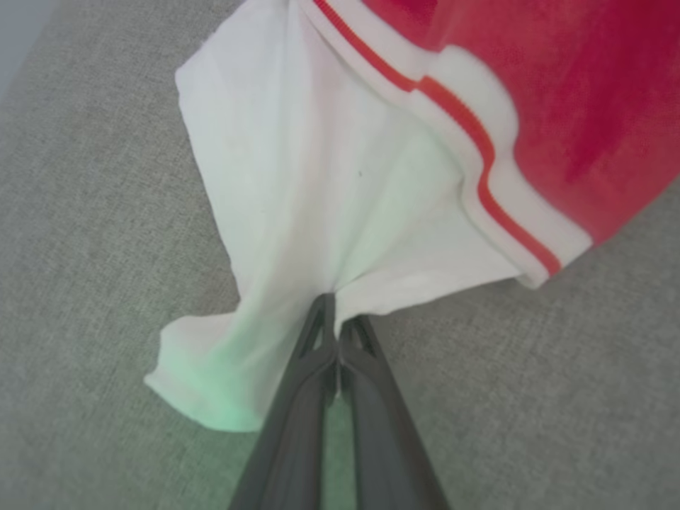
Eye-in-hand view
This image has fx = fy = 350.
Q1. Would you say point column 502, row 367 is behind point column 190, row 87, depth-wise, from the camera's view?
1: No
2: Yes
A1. 1

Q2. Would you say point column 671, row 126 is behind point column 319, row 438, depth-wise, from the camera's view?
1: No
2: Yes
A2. 2

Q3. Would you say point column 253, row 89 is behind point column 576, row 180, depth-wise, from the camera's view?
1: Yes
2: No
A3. 1

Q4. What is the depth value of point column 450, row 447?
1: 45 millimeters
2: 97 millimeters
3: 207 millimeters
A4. 2

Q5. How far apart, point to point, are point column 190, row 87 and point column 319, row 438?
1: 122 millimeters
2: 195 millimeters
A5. 1

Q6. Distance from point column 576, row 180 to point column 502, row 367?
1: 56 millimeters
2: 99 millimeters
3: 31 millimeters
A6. 1

